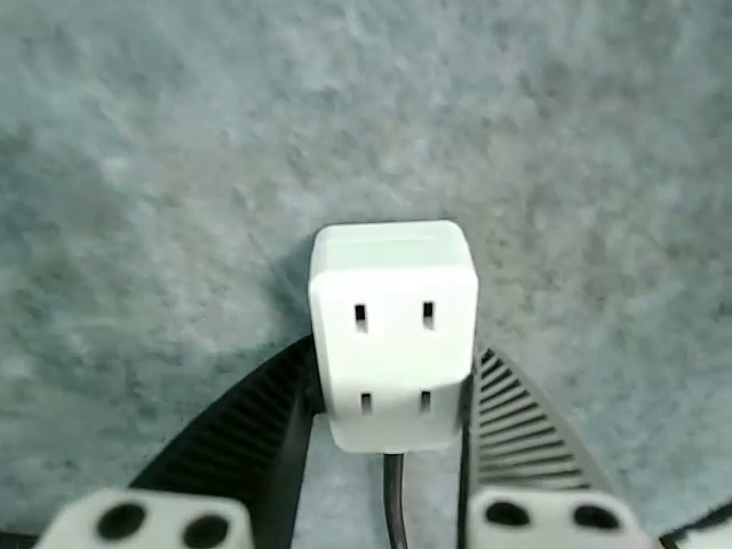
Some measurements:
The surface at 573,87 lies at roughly 0.08 m from the camera.
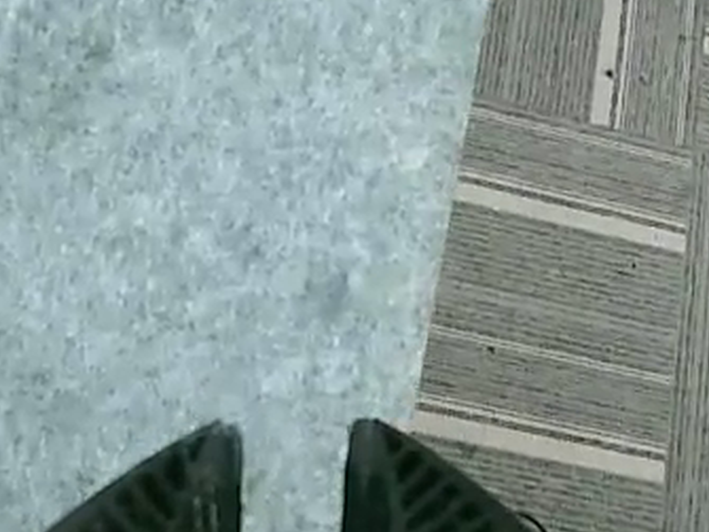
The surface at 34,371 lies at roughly 0.17 m from the camera.
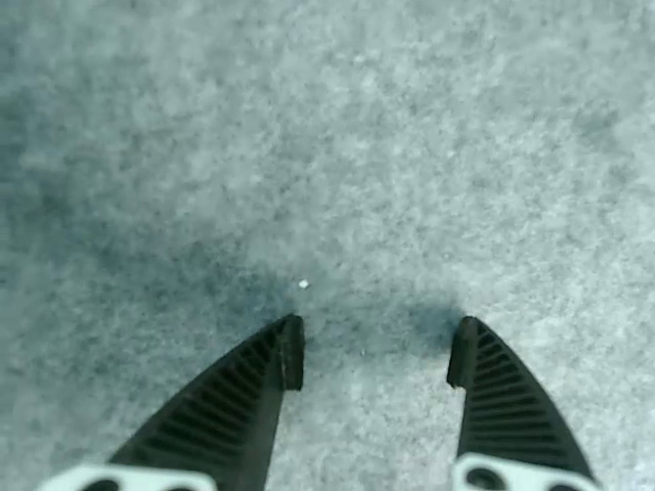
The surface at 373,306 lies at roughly 0.12 m from the camera.
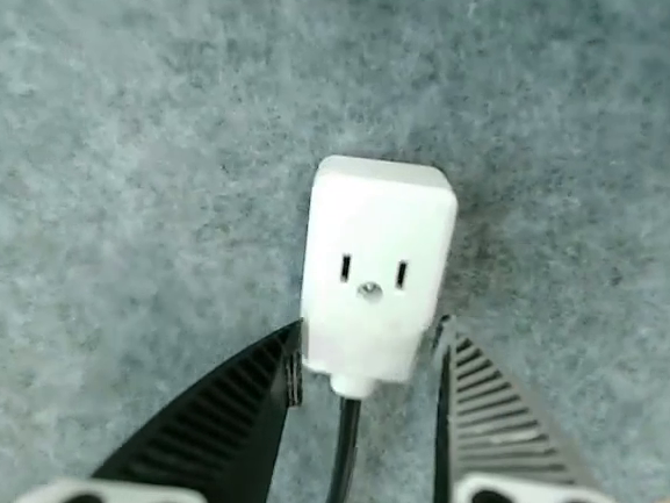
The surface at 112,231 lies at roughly 0.13 m from the camera.
